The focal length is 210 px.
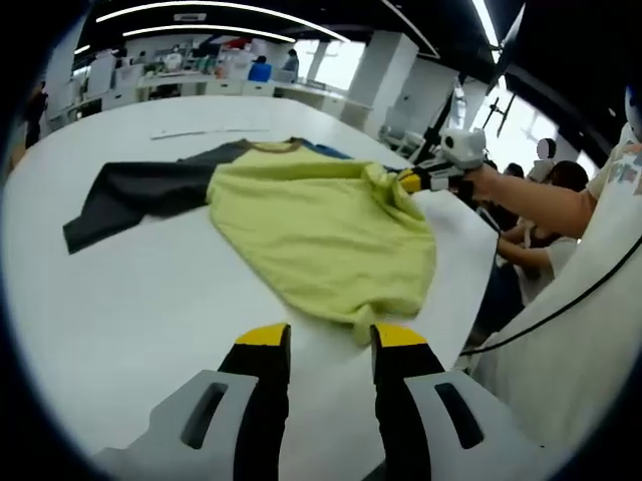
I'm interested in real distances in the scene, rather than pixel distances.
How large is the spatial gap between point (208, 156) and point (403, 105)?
16.360ft

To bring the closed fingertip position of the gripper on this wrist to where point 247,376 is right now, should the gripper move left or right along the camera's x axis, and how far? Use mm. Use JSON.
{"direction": "left", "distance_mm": 28}

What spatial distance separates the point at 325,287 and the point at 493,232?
57.0 cm

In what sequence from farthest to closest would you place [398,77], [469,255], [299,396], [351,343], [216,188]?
[398,77]
[469,255]
[216,188]
[351,343]
[299,396]

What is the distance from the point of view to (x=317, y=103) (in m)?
2.594

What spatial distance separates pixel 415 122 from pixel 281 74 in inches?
115.70

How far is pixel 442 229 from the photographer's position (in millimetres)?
362

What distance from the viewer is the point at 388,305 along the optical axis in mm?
178

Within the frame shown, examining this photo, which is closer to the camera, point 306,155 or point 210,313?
point 210,313

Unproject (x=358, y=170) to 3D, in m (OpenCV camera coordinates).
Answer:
(0.052, -0.120, 0.374)

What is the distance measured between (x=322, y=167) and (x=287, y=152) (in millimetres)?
90

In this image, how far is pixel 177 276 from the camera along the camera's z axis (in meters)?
0.142

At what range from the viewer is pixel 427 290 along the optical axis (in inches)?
8.91

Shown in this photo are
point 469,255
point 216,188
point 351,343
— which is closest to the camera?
point 351,343

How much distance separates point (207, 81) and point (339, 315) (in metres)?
2.362

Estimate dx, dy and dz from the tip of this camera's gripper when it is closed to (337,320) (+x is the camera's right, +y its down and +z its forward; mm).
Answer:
(8, 15, 35)

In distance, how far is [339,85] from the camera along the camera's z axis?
13.803ft

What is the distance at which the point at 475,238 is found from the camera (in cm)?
39.6

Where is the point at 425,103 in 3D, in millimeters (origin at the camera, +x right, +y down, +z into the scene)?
(2064, -2867, 3608)

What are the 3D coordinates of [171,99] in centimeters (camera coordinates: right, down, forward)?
(-65.8, -56.7, 55.4)

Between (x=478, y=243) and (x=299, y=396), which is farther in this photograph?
(x=478, y=243)

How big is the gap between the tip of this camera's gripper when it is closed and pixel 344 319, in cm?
3.9

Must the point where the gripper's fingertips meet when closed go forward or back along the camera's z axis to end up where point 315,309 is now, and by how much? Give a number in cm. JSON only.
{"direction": "forward", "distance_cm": 3.9}

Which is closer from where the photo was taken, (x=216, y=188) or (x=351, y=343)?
(x=351, y=343)

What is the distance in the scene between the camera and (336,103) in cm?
269.7

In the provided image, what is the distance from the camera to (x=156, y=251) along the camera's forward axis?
0.149 meters

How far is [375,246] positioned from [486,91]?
493.7 centimetres
